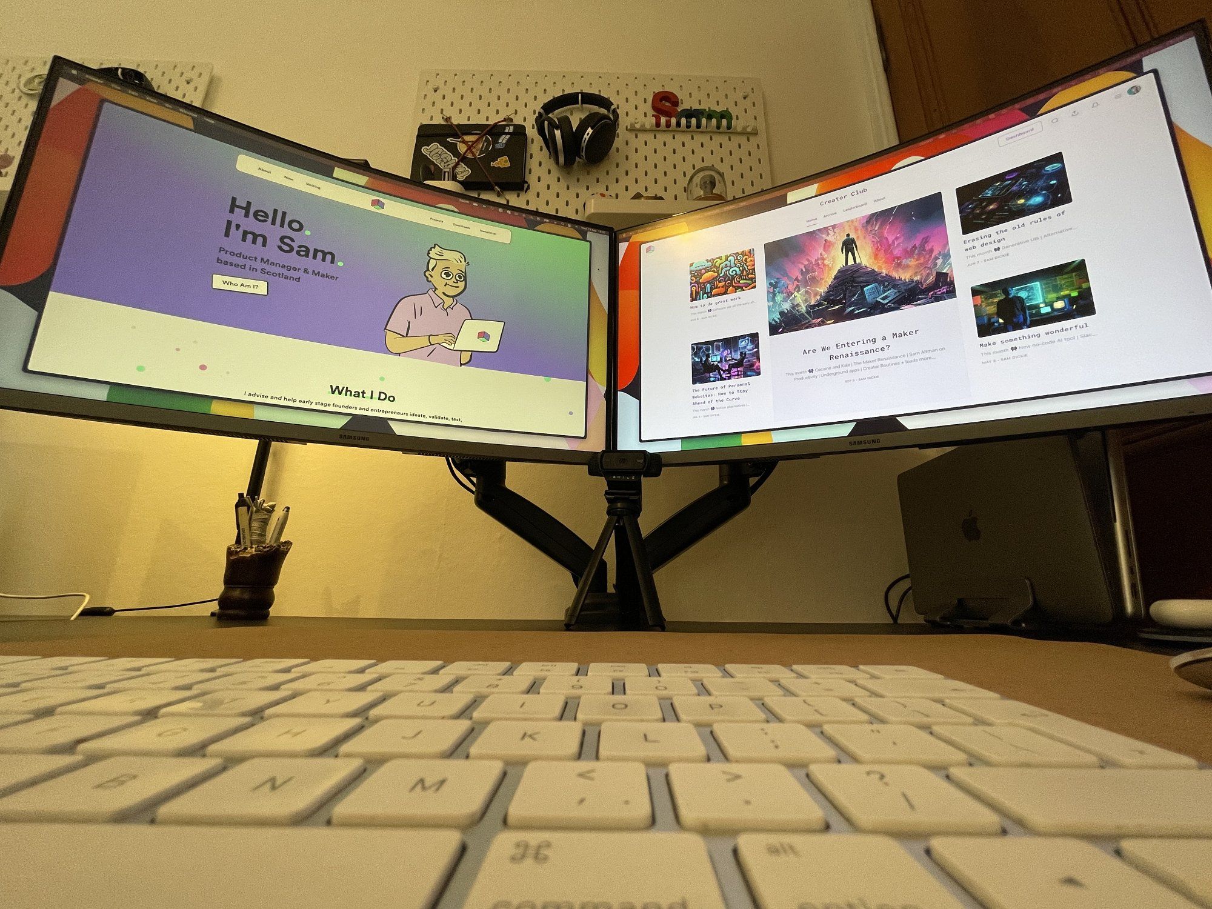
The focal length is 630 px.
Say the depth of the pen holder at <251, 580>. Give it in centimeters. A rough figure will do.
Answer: The pen holder at <251, 580> lies at roughly 85 centimeters from the camera.
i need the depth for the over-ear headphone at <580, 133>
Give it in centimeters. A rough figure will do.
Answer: From the viewpoint of this photo, the over-ear headphone at <580, 133> is 117 centimeters away.
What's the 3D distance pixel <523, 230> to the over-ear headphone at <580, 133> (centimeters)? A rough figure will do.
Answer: As the crow flies, pixel <523, 230> to the over-ear headphone at <580, 133> is 35 centimeters.
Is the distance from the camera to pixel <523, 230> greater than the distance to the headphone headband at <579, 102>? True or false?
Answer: False
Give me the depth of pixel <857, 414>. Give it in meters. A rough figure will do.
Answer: Relative to the camera, pixel <857, 414> sits at a depth of 0.81 meters.
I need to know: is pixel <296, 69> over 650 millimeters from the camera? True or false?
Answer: True
